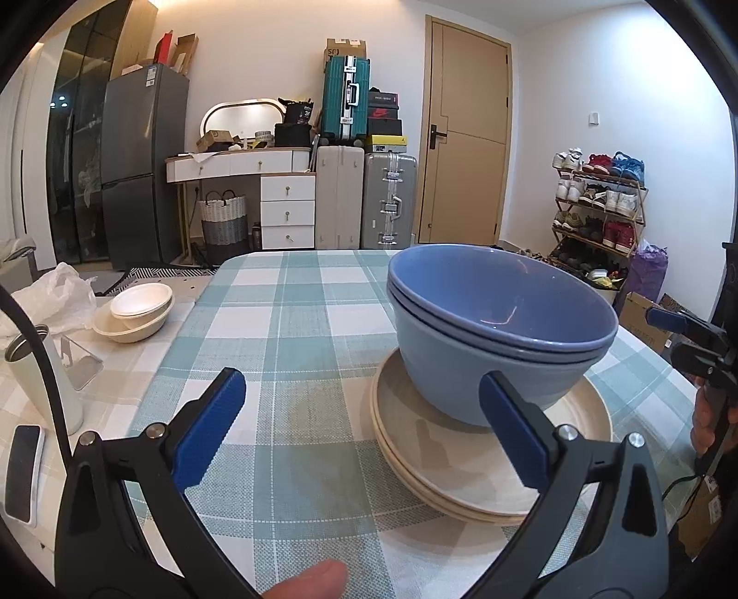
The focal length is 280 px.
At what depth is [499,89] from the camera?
2.504 metres

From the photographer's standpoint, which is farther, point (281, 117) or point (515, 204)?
point (515, 204)

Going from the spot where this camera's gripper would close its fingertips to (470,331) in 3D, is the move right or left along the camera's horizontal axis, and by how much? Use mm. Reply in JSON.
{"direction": "right", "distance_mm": 60}

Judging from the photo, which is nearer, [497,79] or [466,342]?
[466,342]

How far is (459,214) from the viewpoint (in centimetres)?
309.9

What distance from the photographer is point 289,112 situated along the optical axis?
1946 mm

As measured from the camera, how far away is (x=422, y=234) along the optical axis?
10.283 feet

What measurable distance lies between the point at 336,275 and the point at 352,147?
188.6cm

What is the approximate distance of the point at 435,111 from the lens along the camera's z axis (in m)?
2.546

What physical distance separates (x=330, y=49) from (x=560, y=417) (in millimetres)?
2993

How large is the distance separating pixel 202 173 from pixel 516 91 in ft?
11.867

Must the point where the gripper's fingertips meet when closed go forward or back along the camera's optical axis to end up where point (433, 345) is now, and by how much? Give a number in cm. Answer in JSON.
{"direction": "forward", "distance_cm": 3.8}

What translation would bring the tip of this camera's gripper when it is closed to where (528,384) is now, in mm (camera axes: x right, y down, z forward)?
(100, 22, 10)

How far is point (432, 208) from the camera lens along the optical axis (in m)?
3.025

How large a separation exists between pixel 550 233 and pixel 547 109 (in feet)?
4.710

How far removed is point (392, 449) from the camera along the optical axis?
0.169 metres

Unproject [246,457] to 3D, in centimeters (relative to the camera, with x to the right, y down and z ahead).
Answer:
(-10.3, 15.2, 20.6)

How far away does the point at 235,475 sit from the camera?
7.32 inches

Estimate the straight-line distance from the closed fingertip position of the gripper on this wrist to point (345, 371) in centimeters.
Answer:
21.2

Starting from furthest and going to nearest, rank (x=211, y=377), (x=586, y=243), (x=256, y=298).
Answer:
(x=586, y=243), (x=256, y=298), (x=211, y=377)

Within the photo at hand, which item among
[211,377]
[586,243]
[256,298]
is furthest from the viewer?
[586,243]

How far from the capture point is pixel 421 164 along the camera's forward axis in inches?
109.72

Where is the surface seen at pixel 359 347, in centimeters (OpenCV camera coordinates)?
(-0.3, 7.9, 37.7)

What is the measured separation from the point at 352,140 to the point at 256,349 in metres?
2.192

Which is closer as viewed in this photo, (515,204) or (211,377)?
(211,377)

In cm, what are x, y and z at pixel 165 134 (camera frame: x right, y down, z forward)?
(-164.6, -129.3, 168.0)

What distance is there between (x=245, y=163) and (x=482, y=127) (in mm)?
2594
